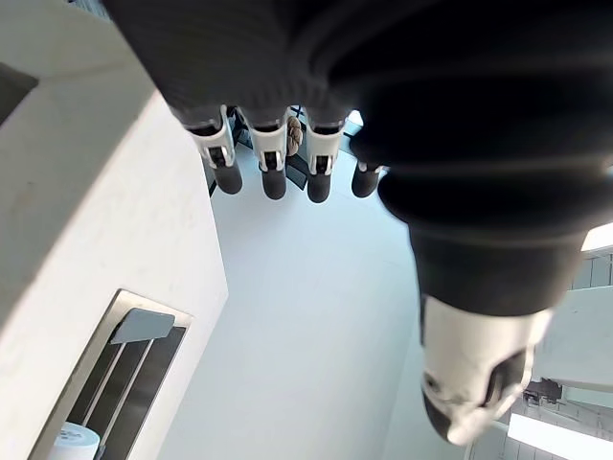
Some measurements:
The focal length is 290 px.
distant one of the spot at [302, 59], the spot at [235, 172] - the spot at [235, 172]
the spot at [291, 65] depth (from camera) - 6 cm
the spot at [445, 392] camera range - 8 cm
depth reading for the spot at [141, 35] - 6 cm
the spot at [445, 392] to the spot at [291, 65] straight line - 9 cm
